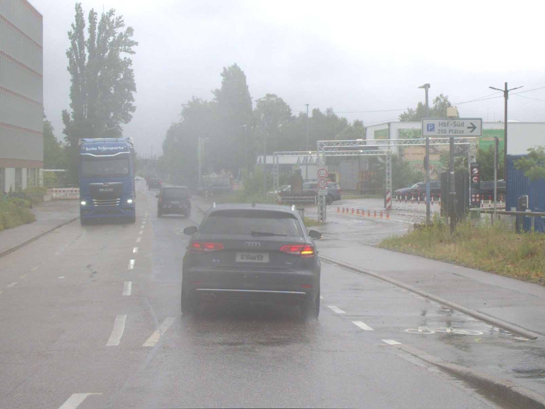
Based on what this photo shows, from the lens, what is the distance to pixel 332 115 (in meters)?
30.9

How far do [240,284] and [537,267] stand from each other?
9121 mm

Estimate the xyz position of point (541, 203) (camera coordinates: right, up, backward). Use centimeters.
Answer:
(742, 3, -3237)

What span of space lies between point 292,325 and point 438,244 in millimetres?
15751

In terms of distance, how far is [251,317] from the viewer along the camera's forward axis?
1414cm

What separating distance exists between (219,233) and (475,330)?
319 centimetres

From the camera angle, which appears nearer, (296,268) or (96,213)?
(296,268)

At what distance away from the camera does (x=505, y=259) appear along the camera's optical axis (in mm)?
23726

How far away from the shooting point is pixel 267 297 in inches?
542

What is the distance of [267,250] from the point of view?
13.7 meters

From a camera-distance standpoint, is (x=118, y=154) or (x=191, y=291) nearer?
(x=191, y=291)

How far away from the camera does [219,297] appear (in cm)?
1375

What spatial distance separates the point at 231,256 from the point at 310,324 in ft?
4.02

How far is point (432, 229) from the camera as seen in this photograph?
108 feet

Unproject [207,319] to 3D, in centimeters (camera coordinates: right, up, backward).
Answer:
(-77, -135, -1380)

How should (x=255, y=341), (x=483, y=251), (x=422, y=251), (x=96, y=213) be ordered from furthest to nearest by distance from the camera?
(x=96, y=213) > (x=422, y=251) > (x=483, y=251) > (x=255, y=341)

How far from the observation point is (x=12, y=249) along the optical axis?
3125cm

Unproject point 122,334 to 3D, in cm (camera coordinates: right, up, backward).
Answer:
(-160, -137, -1240)

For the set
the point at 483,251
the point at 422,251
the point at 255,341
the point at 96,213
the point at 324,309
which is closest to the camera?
the point at 255,341

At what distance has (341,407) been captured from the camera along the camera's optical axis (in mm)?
8166

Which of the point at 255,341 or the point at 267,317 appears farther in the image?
the point at 267,317

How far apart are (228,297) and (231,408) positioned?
5608 mm

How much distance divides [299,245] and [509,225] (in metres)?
15.9
